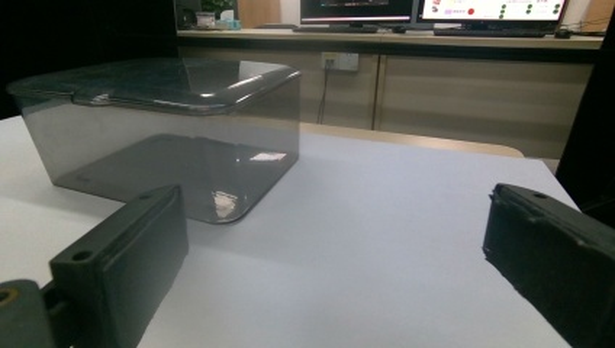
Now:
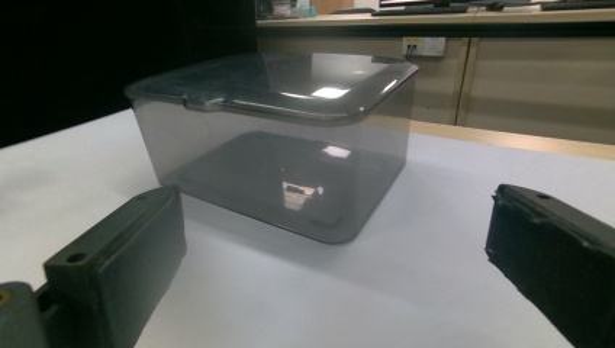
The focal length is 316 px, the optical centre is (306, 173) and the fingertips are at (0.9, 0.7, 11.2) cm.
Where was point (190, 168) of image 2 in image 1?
[91, 169]
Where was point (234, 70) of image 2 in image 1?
[129, 70]
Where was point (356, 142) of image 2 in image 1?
[234, 131]
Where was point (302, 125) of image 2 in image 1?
[181, 116]
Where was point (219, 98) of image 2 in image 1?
[107, 94]
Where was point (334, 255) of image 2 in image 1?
[222, 233]
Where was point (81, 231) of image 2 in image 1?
out of view
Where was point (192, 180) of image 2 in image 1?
[91, 179]
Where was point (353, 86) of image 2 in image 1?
[234, 83]
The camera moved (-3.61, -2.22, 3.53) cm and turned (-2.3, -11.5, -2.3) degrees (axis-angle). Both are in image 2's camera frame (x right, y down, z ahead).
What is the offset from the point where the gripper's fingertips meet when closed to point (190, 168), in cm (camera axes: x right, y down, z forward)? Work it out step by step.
In image 1: (91, 169)
Lens distortion: small, but the parallax is too slight for a reliable depth
Estimated depth ≈ 28.3 cm
Right of the camera = (x − centre x) × depth / focal length = (190 − 306) × 28.3 / 316 = -10.4 cm
Down from the camera = (y − centre y) × depth / focal length = (168 − 173) × 28.3 / 316 = -0.4 cm
From the fingertips = (right, down, depth) − fingertips = (-10.4, -0.4, 28.3) − (0.9, 0.7, 11.2) = (-11.3, -1.1, 17.1) cm
Is that point where the fingertips would close? no
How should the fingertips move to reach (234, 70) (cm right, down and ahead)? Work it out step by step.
In image 1: (129, 70)
Lens distortion: small
Corrected for the turn = (129, 70) rotated by (2.3, 11.5, 2.3) degrees = (207, 60)
Disparity in x = 207 − 234 = -27 px
Pixels from centre = 207 − 306 = -99 px
Depth = (focal length × move right − pixels from centre × move ahead) / disparity = (316 × (-3.61) − (-99) × 3.53) / (-27) = (-1140.76 − (-349.47)) / (-27) = -791.29 / (-27) = 29.3 cm
Right of the camera = (x − centre x) × depth / focal length = (234 − 306) × 29.3 / 316 = -6.7 cm
Down from the camera = (y − centre y) × depth / focal length = (70 − 173) × 29.3 / 316 = -9.6 cm
From the fingertips = (right, down, depth) − fingertips = (-6.7, -9.6, 29.3) − (0.9, 0.7, 11.2) = (-7.6, -10.3, 18.1) cm
Is that point where the fingertips would close? no
